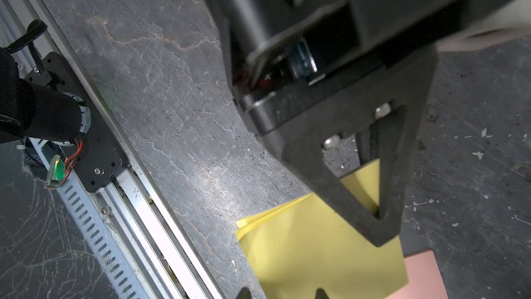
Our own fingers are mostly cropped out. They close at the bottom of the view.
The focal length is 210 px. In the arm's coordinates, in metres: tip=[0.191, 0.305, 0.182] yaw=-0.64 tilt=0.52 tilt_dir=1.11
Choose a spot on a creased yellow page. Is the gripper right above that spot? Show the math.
Creased yellow page: pixel (306, 252)
Where the gripper would land: (287, 289)
Gap right in the image ~ 0.008 m
Gap up in the image ~ 0.017 m
Image right, in the arm's axes = (cos(yaw), sin(yaw)) = (cos(-0.64), sin(-0.64)) = (0.802, -0.597)
Image up, in the arm's axes = (-sin(yaw), cos(yaw)) = (0.597, 0.802)
Move = gap right * image right + gap up * image up = 0.008 * (0.802, -0.597) + 0.017 * (0.597, 0.802) = (0.017, 0.009) m
Goal = tip + move = (0.191, 0.305) + (0.017, 0.009) = (0.208, 0.314) m
Length of the move = sqrt(0.017**2 + 0.009**2) = 0.019 m
Lined up (within 0.02 m)? 0.019 < 0.02, so yes
